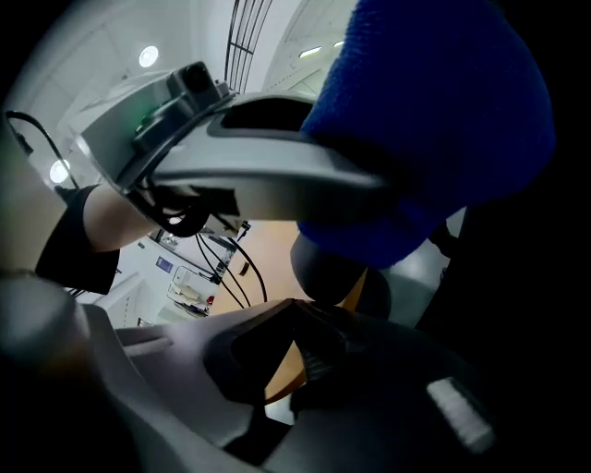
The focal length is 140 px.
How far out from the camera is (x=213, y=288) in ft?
11.123

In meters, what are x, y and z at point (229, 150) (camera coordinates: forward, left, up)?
(0.058, 0.032, 0.038)

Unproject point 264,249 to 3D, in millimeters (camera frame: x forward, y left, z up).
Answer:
(467, 108, -67)

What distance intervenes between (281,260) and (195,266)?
4.158 metres

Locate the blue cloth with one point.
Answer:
(434,121)

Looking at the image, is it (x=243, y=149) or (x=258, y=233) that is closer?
(x=243, y=149)

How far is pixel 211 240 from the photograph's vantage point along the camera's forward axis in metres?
3.548

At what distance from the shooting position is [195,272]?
3.218m

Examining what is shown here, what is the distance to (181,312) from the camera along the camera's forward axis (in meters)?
2.793

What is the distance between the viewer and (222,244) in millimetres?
3631

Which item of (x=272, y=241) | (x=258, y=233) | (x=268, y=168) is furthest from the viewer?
(x=258, y=233)

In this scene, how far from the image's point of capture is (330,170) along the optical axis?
0.055m

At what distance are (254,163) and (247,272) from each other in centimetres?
49.9

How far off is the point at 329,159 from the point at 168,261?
4615mm

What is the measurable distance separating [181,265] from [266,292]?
13.861 ft

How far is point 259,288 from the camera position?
0.344 m

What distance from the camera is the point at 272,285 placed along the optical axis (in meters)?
0.298
